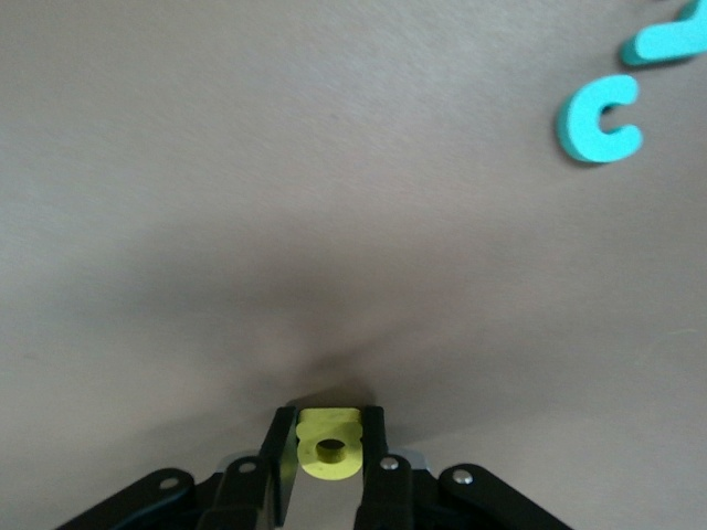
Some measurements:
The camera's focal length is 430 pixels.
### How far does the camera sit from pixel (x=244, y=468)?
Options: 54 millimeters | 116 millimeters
116 millimeters

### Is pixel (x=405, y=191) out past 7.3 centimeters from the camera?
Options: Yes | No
Yes

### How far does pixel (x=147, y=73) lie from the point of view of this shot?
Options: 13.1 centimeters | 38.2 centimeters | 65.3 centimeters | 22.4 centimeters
13.1 centimeters

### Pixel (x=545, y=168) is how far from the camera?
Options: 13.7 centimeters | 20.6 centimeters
13.7 centimeters

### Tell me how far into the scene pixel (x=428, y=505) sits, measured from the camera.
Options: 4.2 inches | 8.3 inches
4.2 inches

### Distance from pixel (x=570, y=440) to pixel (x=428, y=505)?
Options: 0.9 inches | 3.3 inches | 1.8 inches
3.3 inches

